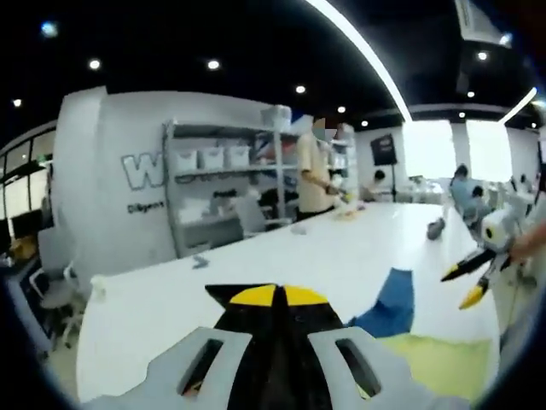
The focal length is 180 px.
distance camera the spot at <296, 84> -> 3.122 m
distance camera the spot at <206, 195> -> 2.521 m
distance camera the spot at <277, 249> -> 0.849 m
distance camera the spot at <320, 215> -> 1.455 m
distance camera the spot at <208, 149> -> 1.949 m
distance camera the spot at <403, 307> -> 0.326 m
